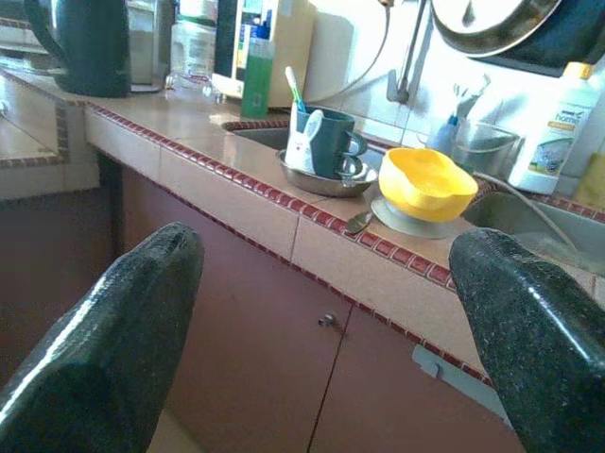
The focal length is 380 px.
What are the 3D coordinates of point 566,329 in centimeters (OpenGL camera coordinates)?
(4.2, -1.7, -6.0)

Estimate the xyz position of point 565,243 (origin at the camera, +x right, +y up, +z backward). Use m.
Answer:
(0.460, -0.037, -0.662)

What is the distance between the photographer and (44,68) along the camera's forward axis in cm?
90.7

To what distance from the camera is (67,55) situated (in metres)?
0.74

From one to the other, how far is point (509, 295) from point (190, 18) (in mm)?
1176

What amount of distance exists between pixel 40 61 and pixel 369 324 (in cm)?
96.9

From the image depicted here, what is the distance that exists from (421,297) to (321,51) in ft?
2.73

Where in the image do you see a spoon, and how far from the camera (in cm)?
[358, 222], 40.8 cm

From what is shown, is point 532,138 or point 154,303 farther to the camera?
point 532,138

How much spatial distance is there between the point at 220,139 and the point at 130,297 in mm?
606

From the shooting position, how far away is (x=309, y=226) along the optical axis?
1.382ft

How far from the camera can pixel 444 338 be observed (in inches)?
13.59

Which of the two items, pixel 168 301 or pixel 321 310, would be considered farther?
pixel 321 310

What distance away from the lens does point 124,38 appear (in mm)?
794

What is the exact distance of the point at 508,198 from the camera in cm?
70.0

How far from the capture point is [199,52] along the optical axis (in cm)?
105.9

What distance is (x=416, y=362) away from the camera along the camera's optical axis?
0.44 metres
